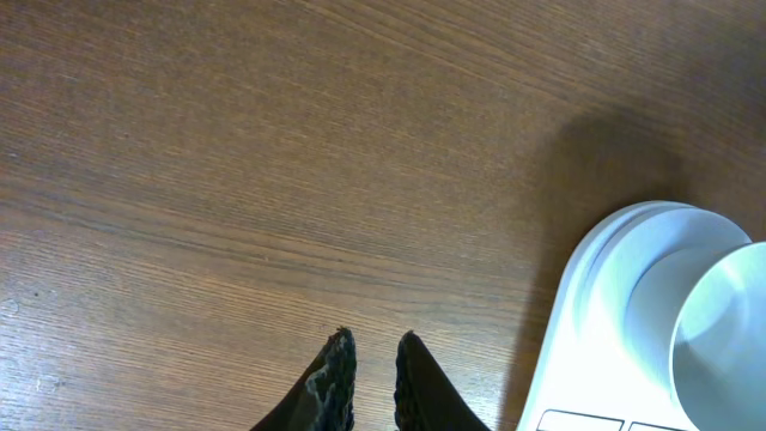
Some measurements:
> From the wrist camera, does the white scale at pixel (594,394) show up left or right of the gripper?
Right!
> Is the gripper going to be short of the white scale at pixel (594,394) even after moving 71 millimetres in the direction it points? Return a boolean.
true
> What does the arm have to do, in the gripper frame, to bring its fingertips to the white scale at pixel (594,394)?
150 millimetres right; 162 millimetres down; 119 millimetres forward
